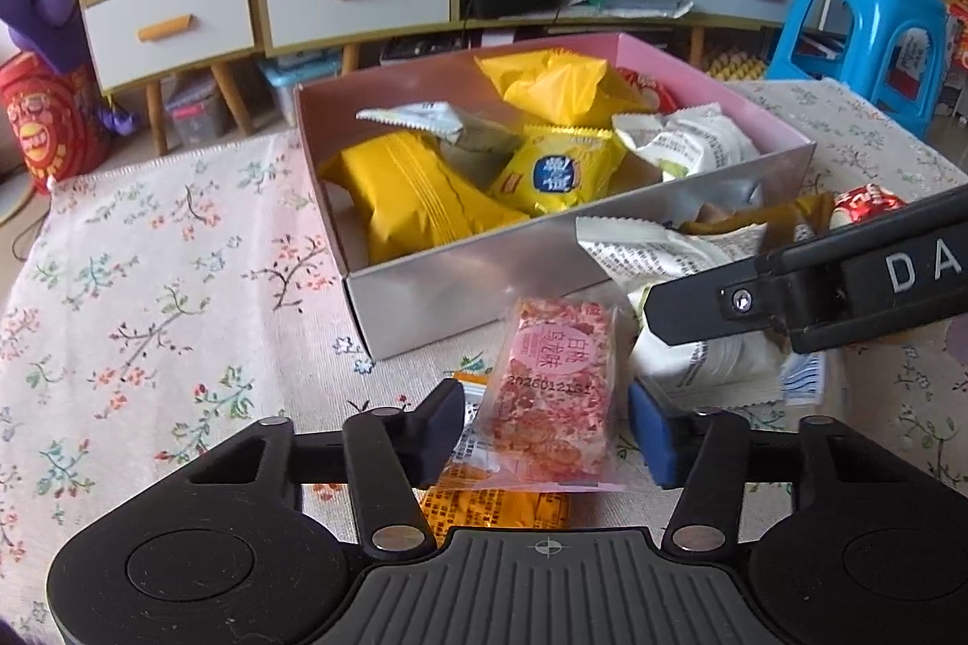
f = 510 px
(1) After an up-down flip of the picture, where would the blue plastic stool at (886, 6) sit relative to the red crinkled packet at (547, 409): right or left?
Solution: right
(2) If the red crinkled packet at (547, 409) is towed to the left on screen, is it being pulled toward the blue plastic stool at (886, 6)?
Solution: no
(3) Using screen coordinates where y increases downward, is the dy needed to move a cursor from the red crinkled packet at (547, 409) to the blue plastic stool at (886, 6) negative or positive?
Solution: negative
